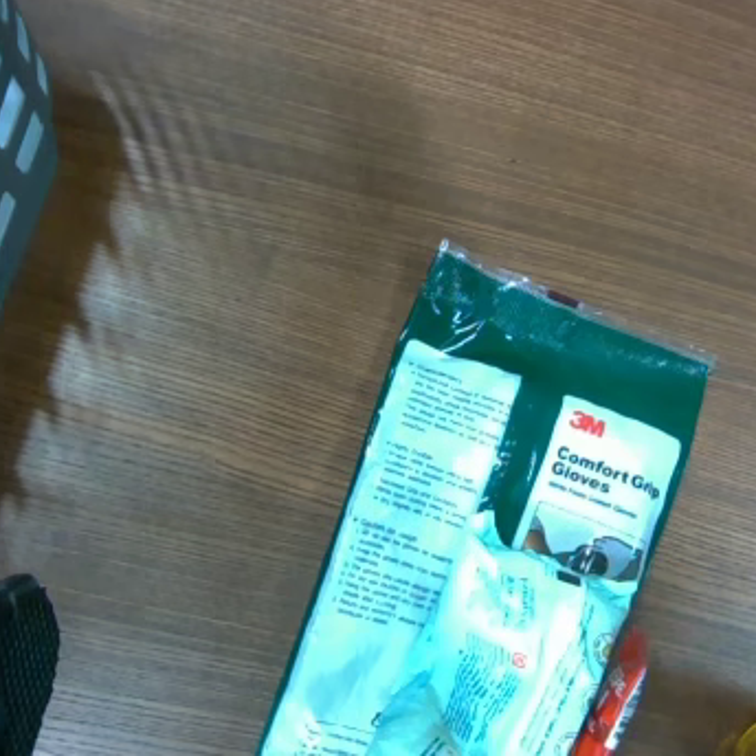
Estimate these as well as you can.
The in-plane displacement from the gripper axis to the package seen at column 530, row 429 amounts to 4.3 cm to the right and 8.5 cm down.
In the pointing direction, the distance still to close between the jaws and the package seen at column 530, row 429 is 18.6 cm.
